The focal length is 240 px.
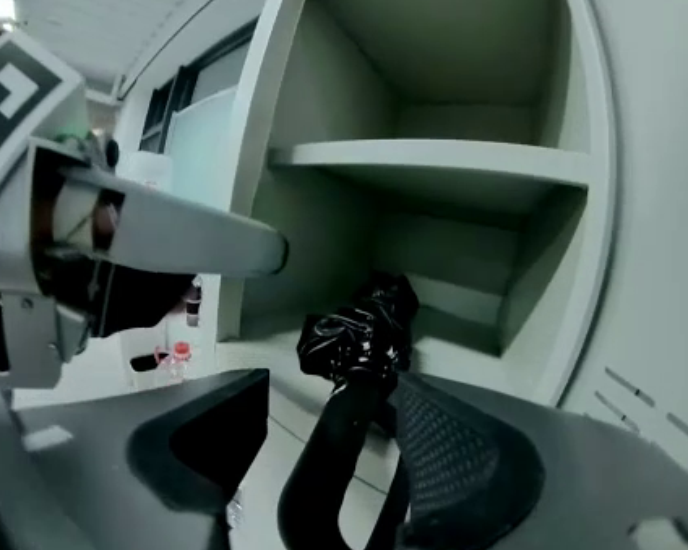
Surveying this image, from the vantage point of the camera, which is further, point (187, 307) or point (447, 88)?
point (187, 307)

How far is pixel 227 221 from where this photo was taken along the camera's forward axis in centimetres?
9.7

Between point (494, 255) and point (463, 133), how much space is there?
0.249 meters

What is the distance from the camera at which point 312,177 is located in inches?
12.21

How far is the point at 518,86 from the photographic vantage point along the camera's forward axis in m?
0.297

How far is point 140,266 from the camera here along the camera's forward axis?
80 mm

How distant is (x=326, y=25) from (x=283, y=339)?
404 mm

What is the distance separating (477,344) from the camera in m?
0.349

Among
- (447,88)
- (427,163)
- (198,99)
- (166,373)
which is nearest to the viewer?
(427,163)

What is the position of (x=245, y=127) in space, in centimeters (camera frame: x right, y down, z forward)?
(-8.6, -12.9, 18.2)

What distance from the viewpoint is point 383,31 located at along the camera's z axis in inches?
9.81

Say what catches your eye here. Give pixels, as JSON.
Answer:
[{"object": "curved handle", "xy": [341, 490]}]

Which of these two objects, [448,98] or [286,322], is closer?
[286,322]

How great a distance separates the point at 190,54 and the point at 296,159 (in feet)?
9.193

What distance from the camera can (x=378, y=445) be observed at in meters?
0.143

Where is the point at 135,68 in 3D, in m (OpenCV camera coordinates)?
(-2.475, -2.416, 1.734)

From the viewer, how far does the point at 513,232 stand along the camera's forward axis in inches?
16.02

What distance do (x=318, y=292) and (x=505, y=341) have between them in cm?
28.3
